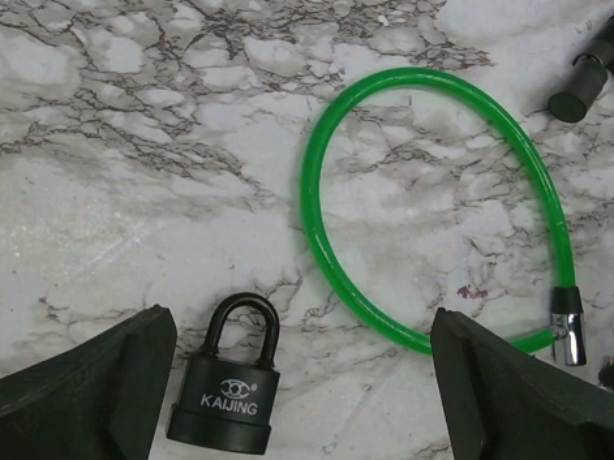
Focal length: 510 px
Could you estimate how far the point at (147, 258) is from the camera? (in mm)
299 mm
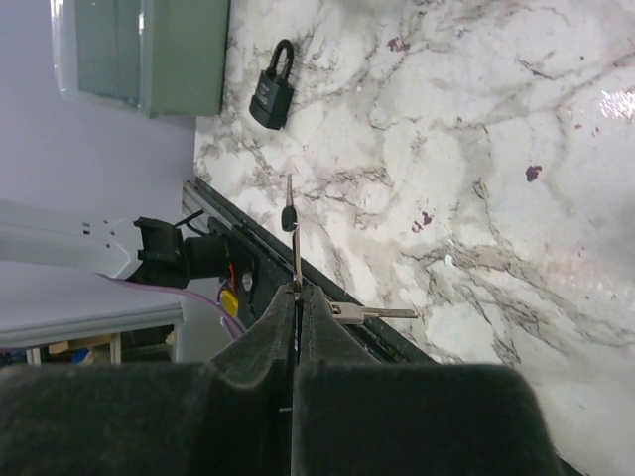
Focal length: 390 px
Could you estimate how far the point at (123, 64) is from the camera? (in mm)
524 mm
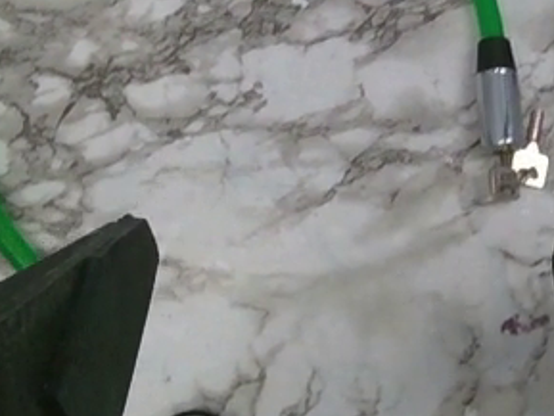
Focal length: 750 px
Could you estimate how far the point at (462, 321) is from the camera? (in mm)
365 mm
